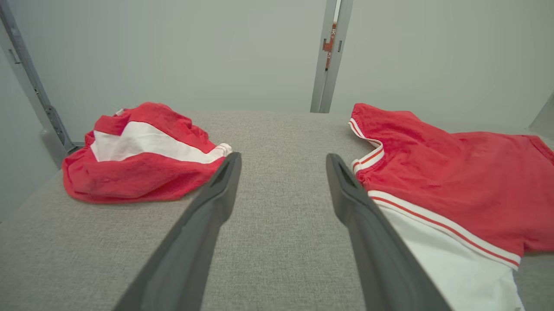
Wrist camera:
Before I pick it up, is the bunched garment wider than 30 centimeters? No.
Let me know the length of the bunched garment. 23.4 centimeters.
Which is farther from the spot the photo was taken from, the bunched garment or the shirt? The shirt.
